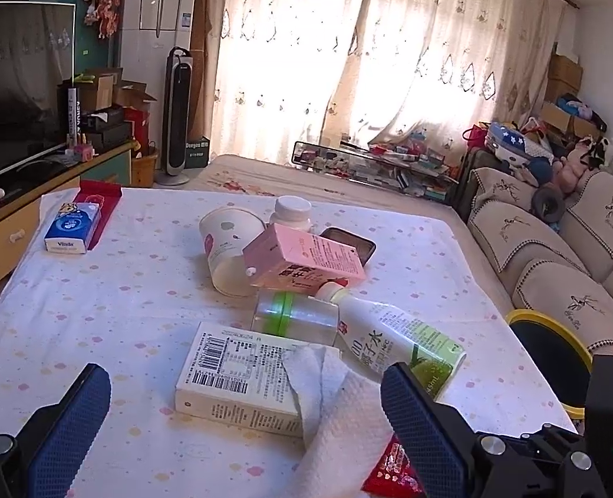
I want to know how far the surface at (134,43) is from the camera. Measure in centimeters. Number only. 201.9
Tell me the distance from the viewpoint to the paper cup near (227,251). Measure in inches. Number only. 13.6
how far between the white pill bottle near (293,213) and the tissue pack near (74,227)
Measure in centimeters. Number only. 25.7
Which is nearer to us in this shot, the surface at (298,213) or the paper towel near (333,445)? paper towel near (333,445)
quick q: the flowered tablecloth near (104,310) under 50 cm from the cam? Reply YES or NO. YES
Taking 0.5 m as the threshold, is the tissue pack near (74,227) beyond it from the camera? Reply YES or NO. NO
